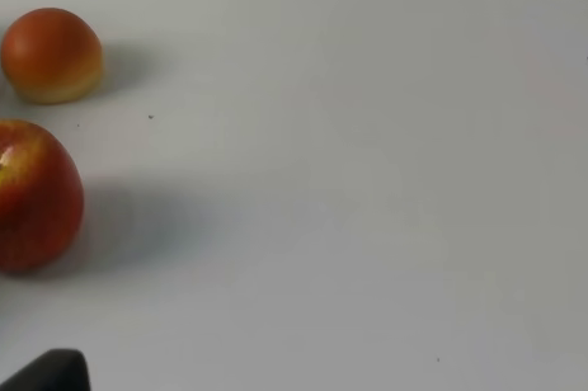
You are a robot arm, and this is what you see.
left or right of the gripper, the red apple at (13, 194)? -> My answer: left.
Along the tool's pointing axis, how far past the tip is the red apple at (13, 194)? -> The red apple at (13, 194) is 27.4 centimetres ahead.
